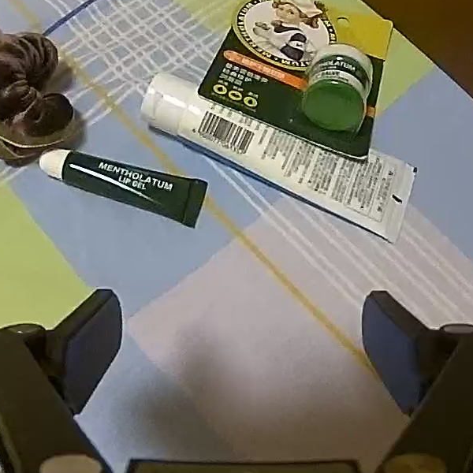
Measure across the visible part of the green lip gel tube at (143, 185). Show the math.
Actual size ≈ 8.3 cm
Endpoints: (44, 153), (202, 205)
Apparent size = √((202 − 44)² + (205 − 153)²) = 166 px
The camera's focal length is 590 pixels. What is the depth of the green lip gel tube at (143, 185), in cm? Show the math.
Depth = focal length × actual size ÷ apparent size = 590 × 8.3 ÷ 166 = 29.5 cm
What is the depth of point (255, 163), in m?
0.280
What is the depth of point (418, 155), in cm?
30.4
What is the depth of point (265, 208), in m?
0.286
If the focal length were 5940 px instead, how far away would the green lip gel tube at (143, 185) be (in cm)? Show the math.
Depth = focal length × actual size ÷ apparent size = 5940 × 8.3 ÷ 166 = 297.0 cm
